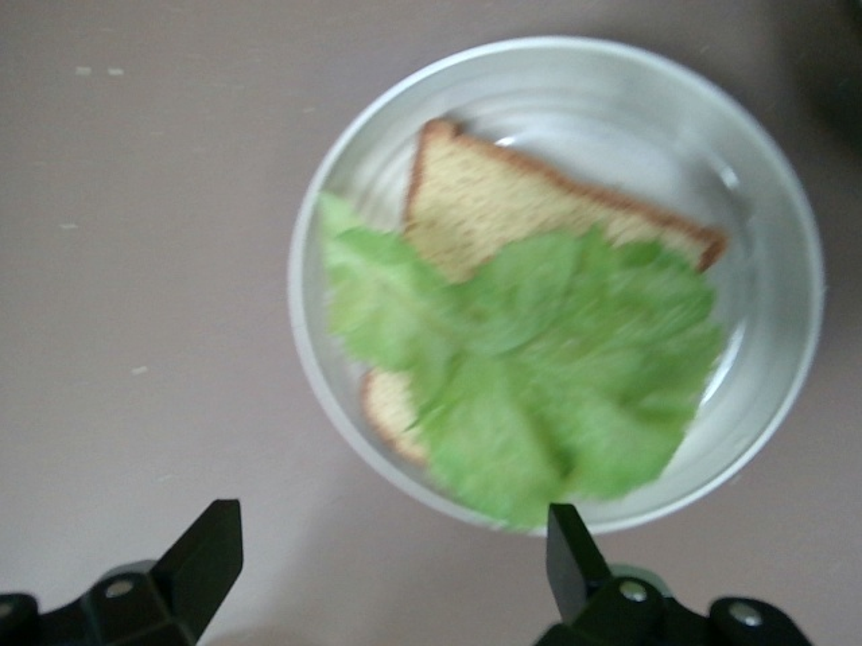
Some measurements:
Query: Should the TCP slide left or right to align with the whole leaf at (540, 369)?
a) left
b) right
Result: b
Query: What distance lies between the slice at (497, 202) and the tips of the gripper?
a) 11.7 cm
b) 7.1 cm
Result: a
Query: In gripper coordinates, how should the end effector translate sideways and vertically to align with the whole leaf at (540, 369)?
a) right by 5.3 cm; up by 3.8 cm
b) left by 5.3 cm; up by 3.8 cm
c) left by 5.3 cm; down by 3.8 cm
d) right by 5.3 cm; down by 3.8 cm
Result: a
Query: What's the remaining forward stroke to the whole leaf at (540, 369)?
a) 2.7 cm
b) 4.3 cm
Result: b
